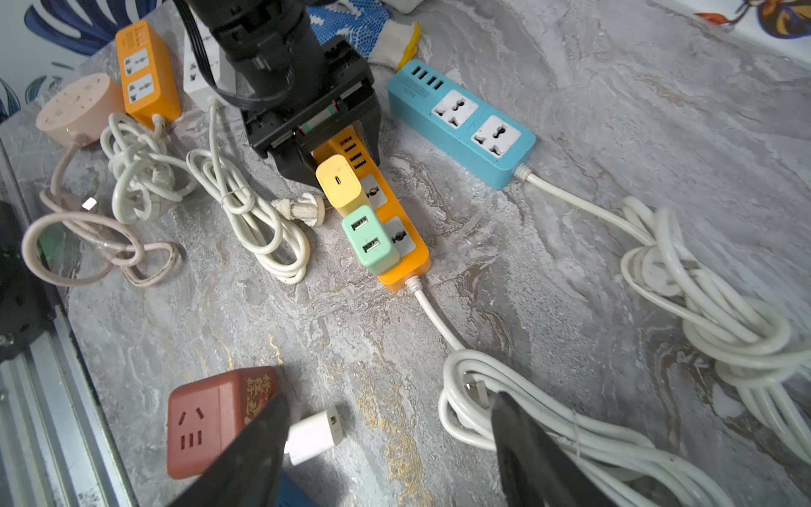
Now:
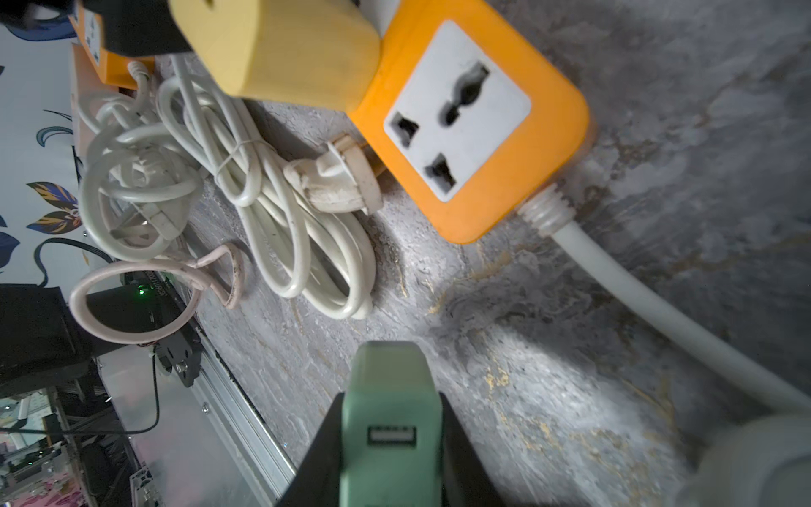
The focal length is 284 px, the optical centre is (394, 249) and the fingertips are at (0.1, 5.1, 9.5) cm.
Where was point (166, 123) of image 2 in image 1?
[188, 162]
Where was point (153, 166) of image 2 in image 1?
[163, 177]
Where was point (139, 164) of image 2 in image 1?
[154, 172]
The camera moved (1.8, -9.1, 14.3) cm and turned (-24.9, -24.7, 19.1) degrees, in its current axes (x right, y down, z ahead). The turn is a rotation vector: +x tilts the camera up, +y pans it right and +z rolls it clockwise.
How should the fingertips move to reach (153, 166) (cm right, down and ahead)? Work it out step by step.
Match in image 1: (163, 177)
Lens distortion: small
With the camera's turn undone = (163, 177) rotated by (24.9, 24.7, -19.1) degrees = (274, 119)
Disparity in x = 274 − 153 = 121 px
Pixels from centre = 274 − 394 = -120 px
Depth = (focal length × move right − pixels from centre × move ahead) ÷ disparity = (284 × 1.8 − (-120) × 14.3) ÷ 121 = (511.2 − (-1716)) ÷ 121 = 2227.2 ÷ 121 = 18.4 cm
Right of the camera ≈ -15.6 cm
Down from the camera ≈ -5.0 cm
Offset = (right, down, depth) − fingertips = (-15.6, -5.0, 18.4) − (0.1, 5.1, 9.5) = (-15.7, -10.1, 8.9) cm
Between the fingers? no
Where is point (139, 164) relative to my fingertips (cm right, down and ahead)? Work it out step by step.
Match in image 1: (154, 172)
Lens distortion: small
With the camera's turn undone = (154, 172) rotated by (24.9, 24.7, -19.1) degrees = (267, 118)
Disparity in x = 267 − 139 = 128 px
Pixels from centre = 267 − 394 = -127 px
Depth = (focal length × move right − pixels from centre × move ahead) ÷ disparity = (284 × 1.8 − (-127) × 14.3) ÷ 128 = (511.2 − (-1816.1)) ÷ 128 = 2327.3 ÷ 128 = 18.2 cm
Right of the camera ≈ -16.3 cm
Down from the camera ≈ -5.1 cm
Offset = (right, down, depth) − fingertips = (-16.3, -5.1, 18.2) − (0.1, 5.1, 9.5) = (-16.4, -10.2, 8.7) cm
Between the fingers? no
